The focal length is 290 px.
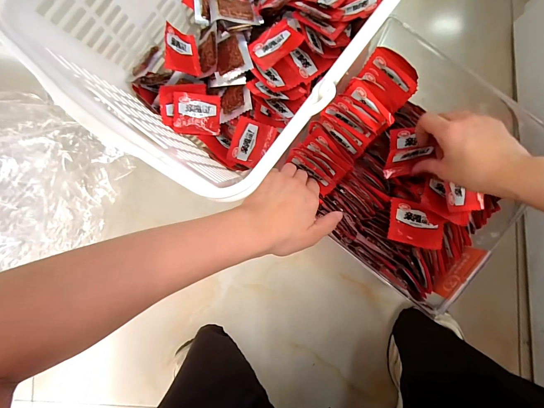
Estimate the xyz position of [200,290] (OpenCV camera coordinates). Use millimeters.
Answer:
(-119, 144, 475)

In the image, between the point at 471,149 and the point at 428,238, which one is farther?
the point at 428,238

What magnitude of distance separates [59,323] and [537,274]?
1.926 ft

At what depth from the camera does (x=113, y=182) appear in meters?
0.472

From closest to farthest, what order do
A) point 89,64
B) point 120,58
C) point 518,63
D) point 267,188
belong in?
point 267,188 → point 89,64 → point 120,58 → point 518,63

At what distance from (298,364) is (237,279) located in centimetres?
17.0

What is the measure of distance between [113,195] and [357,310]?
1.455 feet

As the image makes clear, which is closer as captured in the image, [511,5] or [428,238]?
[428,238]

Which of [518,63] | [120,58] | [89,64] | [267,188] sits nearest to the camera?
[267,188]

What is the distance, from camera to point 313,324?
469 millimetres

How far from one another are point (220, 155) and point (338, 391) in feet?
1.366

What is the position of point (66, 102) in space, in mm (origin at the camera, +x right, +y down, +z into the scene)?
(-179, -89, 248)

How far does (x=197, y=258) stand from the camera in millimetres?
227

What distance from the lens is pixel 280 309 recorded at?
475 mm

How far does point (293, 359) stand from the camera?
1.536 feet

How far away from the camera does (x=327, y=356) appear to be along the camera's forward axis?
464 mm

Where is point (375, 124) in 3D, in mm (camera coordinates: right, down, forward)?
(135, -104, 374)

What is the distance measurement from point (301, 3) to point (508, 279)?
0.527 meters

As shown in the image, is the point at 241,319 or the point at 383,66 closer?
the point at 383,66

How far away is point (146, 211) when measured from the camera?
0.485 metres

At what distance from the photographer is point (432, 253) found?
1.301ft

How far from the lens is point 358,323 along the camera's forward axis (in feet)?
1.513

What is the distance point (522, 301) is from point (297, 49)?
51.7cm
